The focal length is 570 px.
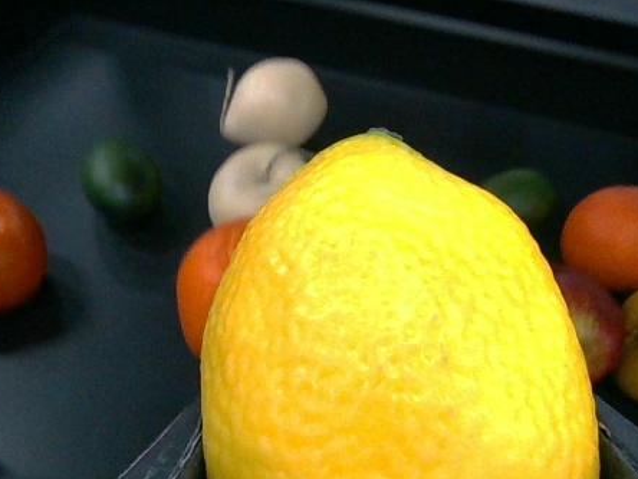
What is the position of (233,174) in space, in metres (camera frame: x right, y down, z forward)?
(-0.065, -0.049, 0.445)

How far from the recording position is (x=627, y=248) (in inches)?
16.19

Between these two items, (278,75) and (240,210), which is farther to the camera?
(278,75)

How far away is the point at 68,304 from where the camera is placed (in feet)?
1.390

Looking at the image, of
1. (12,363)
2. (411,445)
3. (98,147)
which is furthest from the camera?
(98,147)

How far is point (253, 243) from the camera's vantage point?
8.5 cm

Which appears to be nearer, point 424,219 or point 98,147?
point 424,219

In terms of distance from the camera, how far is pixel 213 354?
79 millimetres

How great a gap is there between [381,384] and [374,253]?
0.017 m

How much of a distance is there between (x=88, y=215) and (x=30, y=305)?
100 millimetres

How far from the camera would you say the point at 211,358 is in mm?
79

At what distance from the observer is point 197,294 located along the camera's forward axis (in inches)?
13.77

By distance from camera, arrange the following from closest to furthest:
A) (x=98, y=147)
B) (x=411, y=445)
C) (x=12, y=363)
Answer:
(x=411, y=445)
(x=12, y=363)
(x=98, y=147)

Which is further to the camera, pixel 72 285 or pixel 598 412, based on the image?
pixel 72 285

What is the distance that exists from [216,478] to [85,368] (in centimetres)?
34.8

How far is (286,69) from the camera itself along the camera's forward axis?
0.542m

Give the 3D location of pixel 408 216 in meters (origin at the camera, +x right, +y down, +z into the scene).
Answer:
(0.012, -0.003, 0.077)

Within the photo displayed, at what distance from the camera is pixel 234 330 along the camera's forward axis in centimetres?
7.6

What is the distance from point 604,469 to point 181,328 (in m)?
0.365

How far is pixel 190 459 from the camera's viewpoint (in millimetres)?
73

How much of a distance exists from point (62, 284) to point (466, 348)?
42.5 cm

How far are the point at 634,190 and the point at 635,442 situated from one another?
0.414 meters

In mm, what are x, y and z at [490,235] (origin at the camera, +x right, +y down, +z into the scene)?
(24, -1, 79)
